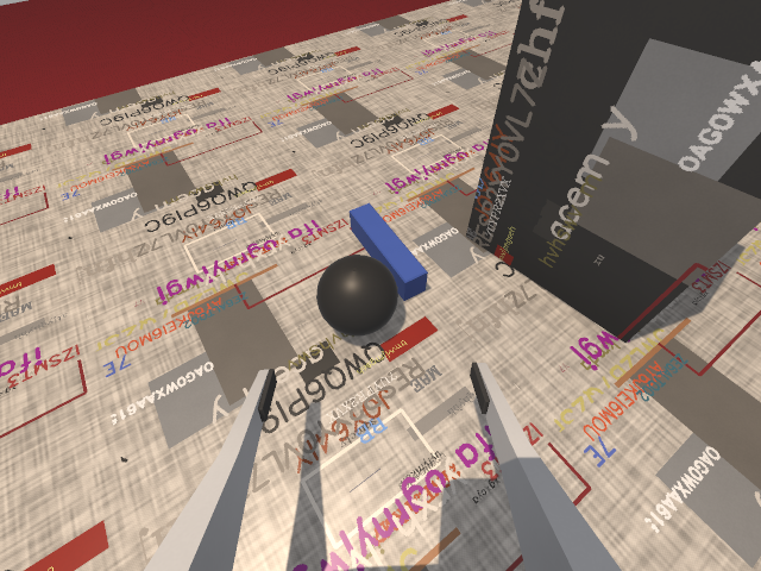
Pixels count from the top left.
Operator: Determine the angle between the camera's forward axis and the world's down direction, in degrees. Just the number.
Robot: 37
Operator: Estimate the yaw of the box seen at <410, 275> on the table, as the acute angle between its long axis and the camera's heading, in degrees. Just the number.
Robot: 28
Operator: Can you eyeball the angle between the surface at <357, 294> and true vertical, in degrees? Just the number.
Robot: 56
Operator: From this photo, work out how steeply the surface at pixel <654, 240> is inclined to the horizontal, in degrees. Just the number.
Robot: 90
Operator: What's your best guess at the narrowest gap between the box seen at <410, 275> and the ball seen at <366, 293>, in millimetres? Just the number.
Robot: 6
